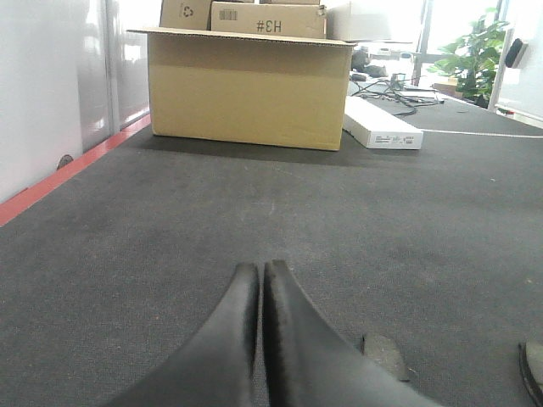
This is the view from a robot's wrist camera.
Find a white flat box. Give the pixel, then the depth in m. <382, 128>, 1.037 m
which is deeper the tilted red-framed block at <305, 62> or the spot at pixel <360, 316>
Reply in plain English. I can't spot any tilted red-framed block.
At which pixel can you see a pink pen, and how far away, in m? I can't spot any pink pen.
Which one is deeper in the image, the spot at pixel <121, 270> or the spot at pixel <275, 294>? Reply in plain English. The spot at pixel <121, 270> sits farther back.
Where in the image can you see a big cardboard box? <246, 85>
